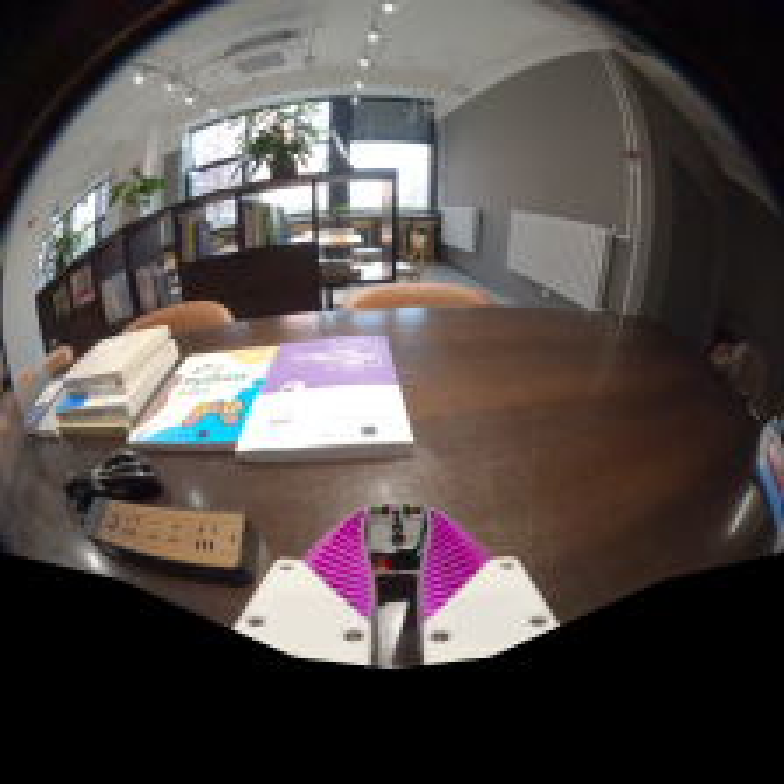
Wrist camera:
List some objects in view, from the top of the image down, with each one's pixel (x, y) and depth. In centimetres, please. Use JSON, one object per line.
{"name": "green potted plant", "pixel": [341, 211], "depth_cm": 460.4}
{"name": "white radiator", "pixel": [460, 225], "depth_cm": 428.0}
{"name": "white radiator", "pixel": [565, 257], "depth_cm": 219.9}
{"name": "orange chair", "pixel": [386, 295], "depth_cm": 75.9}
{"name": "orange chair", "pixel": [183, 316], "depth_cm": 70.9}
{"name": "purple and white book", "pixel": [337, 397], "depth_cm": 38.4}
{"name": "white book", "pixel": [208, 404], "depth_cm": 37.2}
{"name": "power strip", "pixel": [187, 544], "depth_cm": 18.2}

